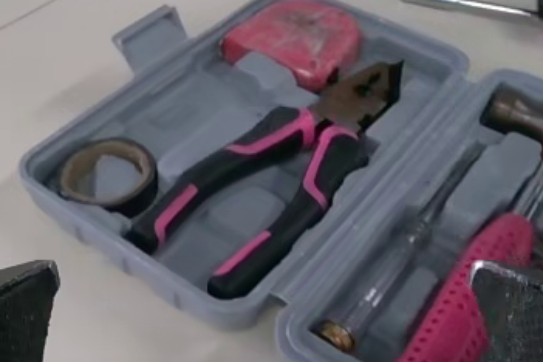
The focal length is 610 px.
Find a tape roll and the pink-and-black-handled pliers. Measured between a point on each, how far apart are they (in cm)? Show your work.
Tape roll: pixel (79, 166), depth ≈ 26.3 cm
Pink-and-black-handled pliers: pixel (330, 127), depth ≈ 26.4 cm
Difference across the image ≈ 11.0 cm
Depth difference = 26.4 - 26.3 = 0.1 cm
Straight-line distance = sqrt(difference across the image^2 + depth difference^2) = sqrt(11.0^2 + 0.1^2) = 11.0 cm
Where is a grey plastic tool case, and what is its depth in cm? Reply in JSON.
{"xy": [189, 102], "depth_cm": 29.3}
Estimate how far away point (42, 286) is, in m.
0.09
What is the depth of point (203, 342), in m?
0.22
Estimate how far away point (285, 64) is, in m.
0.30
